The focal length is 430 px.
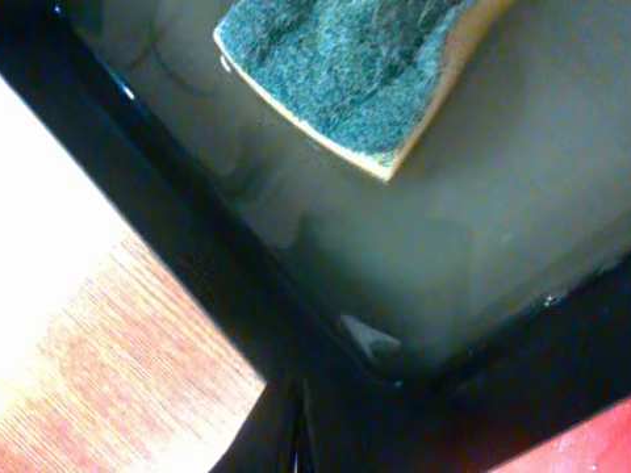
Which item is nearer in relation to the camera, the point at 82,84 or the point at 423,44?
the point at 423,44

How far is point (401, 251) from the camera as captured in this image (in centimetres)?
12.6

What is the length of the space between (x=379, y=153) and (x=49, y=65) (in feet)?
0.324

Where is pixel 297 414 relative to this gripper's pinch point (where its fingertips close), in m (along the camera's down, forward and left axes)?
(-0.004, -0.021, -0.002)

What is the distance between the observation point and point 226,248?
13.1 centimetres

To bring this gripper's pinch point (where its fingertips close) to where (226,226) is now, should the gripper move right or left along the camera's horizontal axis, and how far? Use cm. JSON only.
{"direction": "left", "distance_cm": 2.3}

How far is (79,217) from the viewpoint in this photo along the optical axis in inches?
5.63

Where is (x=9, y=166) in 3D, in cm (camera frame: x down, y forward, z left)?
(-2.5, 14.3, 10.7)

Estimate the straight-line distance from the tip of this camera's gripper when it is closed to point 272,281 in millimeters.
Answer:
44

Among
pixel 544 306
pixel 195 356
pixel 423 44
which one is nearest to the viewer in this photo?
pixel 423 44

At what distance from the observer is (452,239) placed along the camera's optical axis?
12.3 cm

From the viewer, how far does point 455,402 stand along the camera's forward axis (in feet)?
0.394

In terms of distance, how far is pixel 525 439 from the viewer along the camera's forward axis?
96 millimetres

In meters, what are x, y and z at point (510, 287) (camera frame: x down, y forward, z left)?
(0.014, 0.123, -0.055)

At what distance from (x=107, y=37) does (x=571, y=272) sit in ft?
0.495

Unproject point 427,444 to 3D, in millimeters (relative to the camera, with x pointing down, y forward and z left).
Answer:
(55, 115, -30)

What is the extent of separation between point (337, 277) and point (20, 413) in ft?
0.476

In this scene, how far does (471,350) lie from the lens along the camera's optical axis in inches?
5.03

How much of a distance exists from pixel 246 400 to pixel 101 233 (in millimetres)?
77

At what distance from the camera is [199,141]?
0.419ft

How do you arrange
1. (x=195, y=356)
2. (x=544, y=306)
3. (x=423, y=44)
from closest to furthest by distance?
1. (x=423, y=44)
2. (x=544, y=306)
3. (x=195, y=356)

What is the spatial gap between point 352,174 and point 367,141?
25 mm

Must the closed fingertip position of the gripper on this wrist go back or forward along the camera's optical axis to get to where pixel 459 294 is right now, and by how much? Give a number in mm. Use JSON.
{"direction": "forward", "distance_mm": 31}

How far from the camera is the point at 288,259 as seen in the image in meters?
0.131

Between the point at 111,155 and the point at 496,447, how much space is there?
0.124 m

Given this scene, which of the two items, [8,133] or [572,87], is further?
[8,133]

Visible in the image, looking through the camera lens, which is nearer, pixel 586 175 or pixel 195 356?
pixel 586 175
